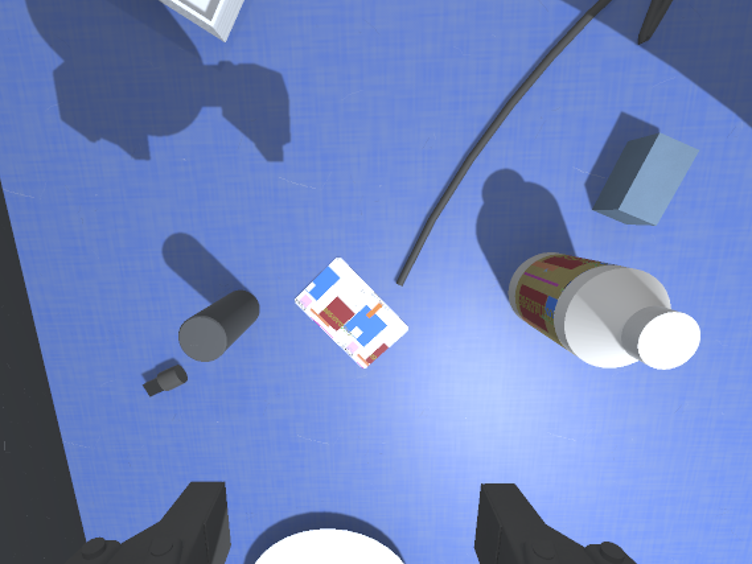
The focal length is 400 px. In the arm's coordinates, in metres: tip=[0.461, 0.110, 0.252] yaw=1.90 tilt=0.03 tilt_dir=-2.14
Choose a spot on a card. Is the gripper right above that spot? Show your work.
Card: at (350, 313)
Going straight down, the gripper lands at: (358, 316)
Offset right in the image ~ -0.006 m
Offset up in the image ~ 0.003 m
Image right, in the arm's axes = (cos(yaw), sin(yaw)) = (cos(1.90), sin(1.90)) = (-0.323, 0.946)
Image up, in the arm's axes = (-sin(yaw), cos(yaw)) = (-0.946, -0.323)
Move = offset right * image right + offset up * image up = -0.006 * (-0.323, 0.946) + 0.003 * (-0.946, -0.323) = (-0.001, -0.007) m
New position = tip + move = (0.461, 0.110) + (-0.001, -0.007) = (0.460, 0.103) m
Length of the move = sqrt((-0.001)**2 + (-0.007)**2) = 0.007 m
Lined up (within 0.02 m)? 0.007 < 0.02, so yes
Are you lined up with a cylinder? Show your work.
Cylinder: at (218, 325)
Going straight down, the gripper lands at: (358, 316)
Offset right in the image ~ -0.087 m
Offset up in the image ~ 0.016 m, after correcting for the viewing angle (in raw pixels, the point is below the landing spot)
Image right, in the arm's axes = (cos(yaw), sin(yaw)) = (cos(1.90), sin(1.90)) = (-0.323, 0.946)
Image up, in the arm's axes = (-sin(yaw), cos(yaw)) = (-0.946, -0.323)
Move = offset right * image right + offset up * image up = -0.087 * (-0.323, 0.946) + 0.016 * (-0.946, -0.323) = (0.013, -0.087) m
New position = tip + move = (0.461, 0.110) + (0.013, -0.087) = (0.474, 0.023) m
Length of the move = sqrt(0.013**2 + (-0.087)**2) = 0.088 m
Lined up (within 0.02 m)? 0.088 >= 0.02, so no
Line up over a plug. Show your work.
Plug: at (167, 381)
Going straight down, the gripper lands at: (358, 316)
Offset right in the image ~ -0.162 m
Offset up in the image ~ -0.054 m
Image right, in the arm's axes = (cos(yaw), sin(yaw)) = (cos(1.90), sin(1.90)) = (-0.323, 0.946)
Image up, in the arm's axes = (-sin(yaw), cos(yaw)) = (-0.946, -0.323)
Move = offset right * image right + offset up * image up = -0.162 * (-0.323, 0.946) + (-0.054) * (-0.946, -0.323) = (0.103, -0.136) m
New position = tip + move = (0.461, 0.110) + (0.103, -0.136) = (0.564, -0.026) m
Length of the move = sqrt(0.103**2 + (-0.136)**2) = 0.171 m
Lined up before the move (within 0.02 m)? 0.171 >= 0.02, so no
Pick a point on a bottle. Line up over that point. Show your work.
Bottle: at (603, 312)
Going straight down, the gripper lands at: (358, 316)
Offset right in the image ~ 0.136 m
Offset up in the image ~ 0.033 m
Image right, in the arm's axes = (cos(yaw), sin(yaw)) = (cos(1.90), sin(1.90)) = (-0.323, 0.946)
Image up, in the arm's axes = (-sin(yaw), cos(yaw)) = (-0.946, -0.323)
Move = offset right * image right + offset up * image up = 0.136 * (-0.323, 0.946) + 0.033 * (-0.946, -0.323) = (-0.075, 0.118) m
New position = tip + move = (0.461, 0.110) + (-0.075, 0.118) = (0.386, 0.228) m
Length of the move = sqrt((-0.075)**2 + 0.118**2) = 0.140 m
Lined up before the move (within 0.02 m)? 0.140 >= 0.02, so no
